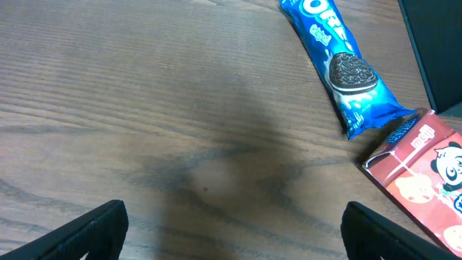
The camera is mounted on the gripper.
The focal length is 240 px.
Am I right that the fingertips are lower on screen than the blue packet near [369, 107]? Yes.
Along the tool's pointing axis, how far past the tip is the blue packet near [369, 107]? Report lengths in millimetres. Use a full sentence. Ignoring sideways offset, the blue packet near [369, 107] is ahead of the fingertips along the gripper's pointing direction by 115 mm.
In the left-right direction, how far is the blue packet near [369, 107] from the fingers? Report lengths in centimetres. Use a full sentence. The left/right gap between the gripper fingers and the blue packet near [369, 107] measures 11.7 cm right.
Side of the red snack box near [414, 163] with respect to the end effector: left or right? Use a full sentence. Relative to the gripper, the red snack box near [414, 163] is on the right.
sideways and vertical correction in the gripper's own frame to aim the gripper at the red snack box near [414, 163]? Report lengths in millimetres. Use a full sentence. To line the gripper up with the red snack box near [414, 163] in its own frame, it should move 138 mm right and 27 mm down.
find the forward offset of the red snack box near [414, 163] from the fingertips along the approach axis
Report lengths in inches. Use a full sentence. To be level with the red snack box near [414, 163], the gripper must still advance 3.0 in.
